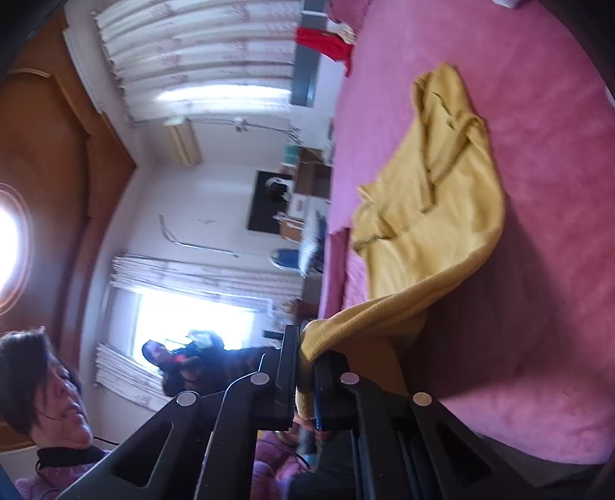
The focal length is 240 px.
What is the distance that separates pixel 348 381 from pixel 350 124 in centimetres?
110.3

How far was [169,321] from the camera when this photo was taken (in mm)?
2275

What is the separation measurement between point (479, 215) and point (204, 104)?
8.676ft

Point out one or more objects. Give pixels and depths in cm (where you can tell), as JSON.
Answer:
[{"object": "bed cover", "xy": [538, 192]}, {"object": "garment", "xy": [434, 215], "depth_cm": 25.6}]

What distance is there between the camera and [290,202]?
2297mm

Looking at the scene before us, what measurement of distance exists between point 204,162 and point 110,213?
150.1 cm

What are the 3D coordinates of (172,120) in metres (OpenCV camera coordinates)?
(-1.532, -1.744, 2.086)

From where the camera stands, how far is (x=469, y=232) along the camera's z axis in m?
0.184

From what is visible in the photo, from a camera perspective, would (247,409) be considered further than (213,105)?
No

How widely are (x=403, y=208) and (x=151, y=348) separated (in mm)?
1596

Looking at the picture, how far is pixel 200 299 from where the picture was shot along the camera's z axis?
222.9 cm

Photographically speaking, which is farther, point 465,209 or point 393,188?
point 393,188

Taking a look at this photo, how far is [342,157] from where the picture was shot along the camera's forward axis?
40.56 inches

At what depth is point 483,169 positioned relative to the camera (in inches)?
6.36

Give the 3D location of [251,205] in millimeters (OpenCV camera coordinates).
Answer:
(-588, -729, 2644)

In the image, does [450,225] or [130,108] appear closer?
[450,225]

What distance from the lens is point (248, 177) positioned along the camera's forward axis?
289.2cm

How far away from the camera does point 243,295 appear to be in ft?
7.272
